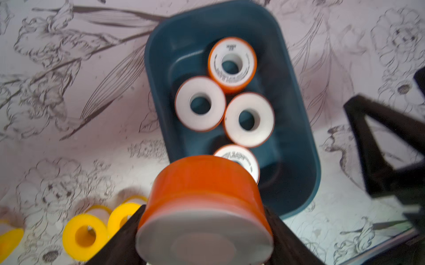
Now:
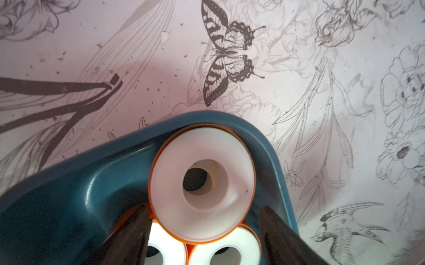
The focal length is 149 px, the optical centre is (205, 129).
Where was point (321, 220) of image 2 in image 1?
[328, 132]
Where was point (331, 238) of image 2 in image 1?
[340, 152]
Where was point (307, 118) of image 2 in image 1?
[310, 50]
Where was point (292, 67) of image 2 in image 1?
[297, 17]
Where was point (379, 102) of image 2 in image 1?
[372, 45]
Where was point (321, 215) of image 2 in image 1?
[328, 127]
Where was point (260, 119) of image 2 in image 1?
hidden
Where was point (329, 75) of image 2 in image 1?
[325, 24]
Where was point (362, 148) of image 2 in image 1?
[361, 79]
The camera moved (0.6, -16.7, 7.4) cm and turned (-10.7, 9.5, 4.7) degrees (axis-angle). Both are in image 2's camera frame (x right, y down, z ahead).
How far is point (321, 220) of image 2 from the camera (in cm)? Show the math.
Same point in image 1: (328, 132)
Lens distortion: small, but non-square pixels can throw off triangulation
Depth by eye ≈ 19.0 cm
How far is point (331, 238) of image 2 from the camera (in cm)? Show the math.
Same point in image 1: (340, 152)
Lens distortion: small, but non-square pixels can throw off triangulation
Depth by eye ≈ 19.9 cm
